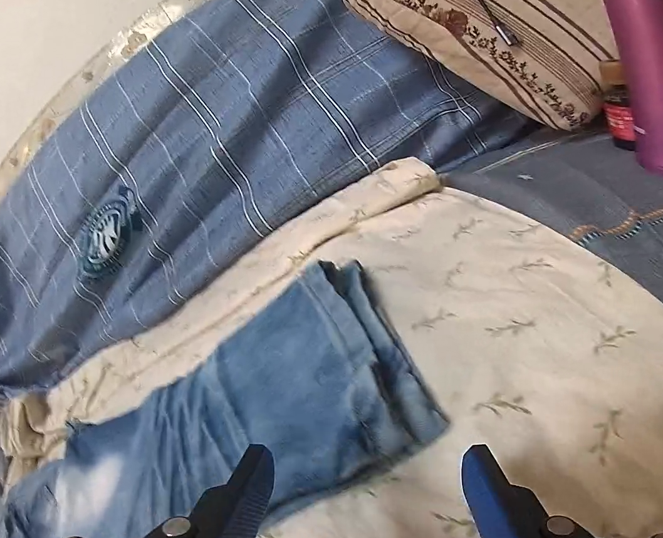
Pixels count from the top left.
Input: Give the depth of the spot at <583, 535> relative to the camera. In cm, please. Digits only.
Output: 5.4
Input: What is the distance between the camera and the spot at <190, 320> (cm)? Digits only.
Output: 46.8
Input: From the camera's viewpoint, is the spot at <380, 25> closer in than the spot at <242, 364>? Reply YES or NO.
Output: NO.
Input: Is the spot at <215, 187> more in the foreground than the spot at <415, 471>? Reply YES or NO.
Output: NO.
